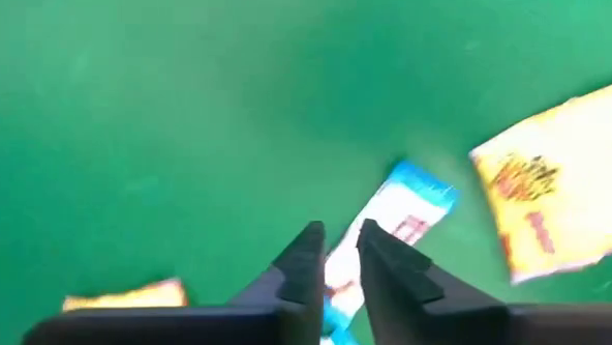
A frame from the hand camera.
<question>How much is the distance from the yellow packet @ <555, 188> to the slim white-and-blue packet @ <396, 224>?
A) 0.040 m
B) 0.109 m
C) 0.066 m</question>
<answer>C</answer>
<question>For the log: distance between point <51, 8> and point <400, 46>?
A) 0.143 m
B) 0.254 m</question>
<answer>A</answer>
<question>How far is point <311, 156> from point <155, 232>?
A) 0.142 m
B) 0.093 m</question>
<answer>B</answer>
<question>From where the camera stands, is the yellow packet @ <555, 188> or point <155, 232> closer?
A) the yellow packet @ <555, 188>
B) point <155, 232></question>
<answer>A</answer>
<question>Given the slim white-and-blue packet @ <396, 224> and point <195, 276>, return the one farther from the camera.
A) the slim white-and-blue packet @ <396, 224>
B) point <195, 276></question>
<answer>B</answer>
